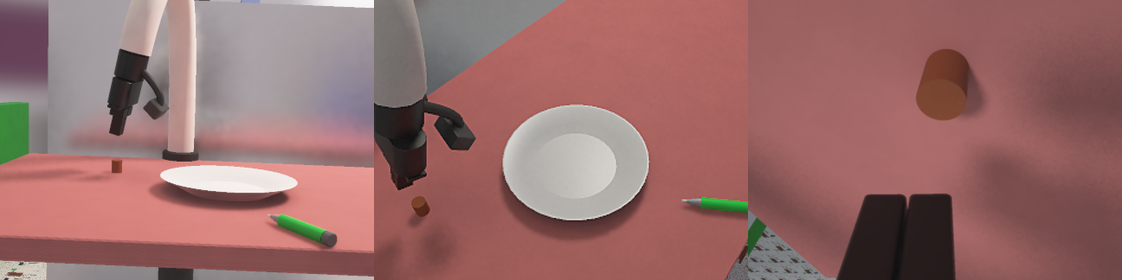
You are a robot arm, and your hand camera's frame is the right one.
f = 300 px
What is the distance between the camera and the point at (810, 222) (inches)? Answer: 10.4 in.
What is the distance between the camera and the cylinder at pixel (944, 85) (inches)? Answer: 4.6 in.
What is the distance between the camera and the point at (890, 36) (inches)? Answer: 5.2 in.
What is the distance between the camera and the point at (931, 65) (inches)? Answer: 4.9 in.
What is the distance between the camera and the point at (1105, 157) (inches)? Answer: 6.5 in.
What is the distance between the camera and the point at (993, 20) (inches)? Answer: 4.8 in.
